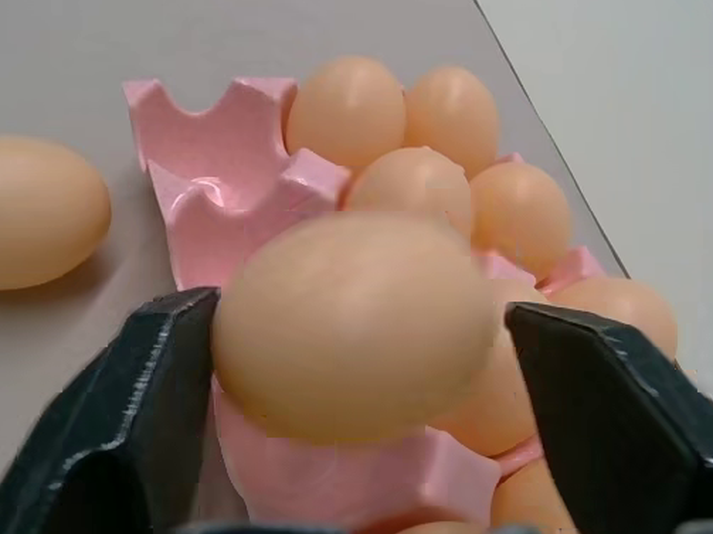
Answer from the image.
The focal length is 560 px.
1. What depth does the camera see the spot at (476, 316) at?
Around 4 in.
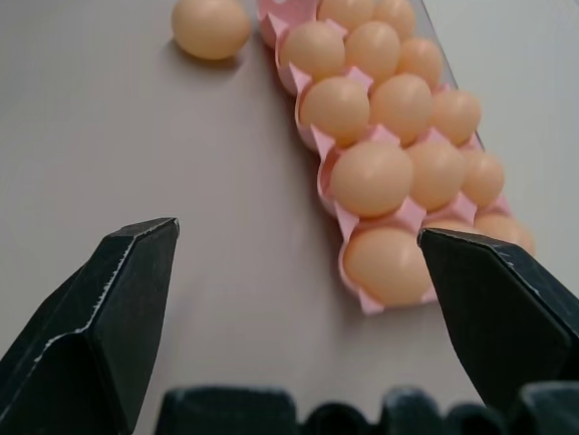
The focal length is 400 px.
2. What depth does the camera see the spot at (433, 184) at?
Around 9 in.
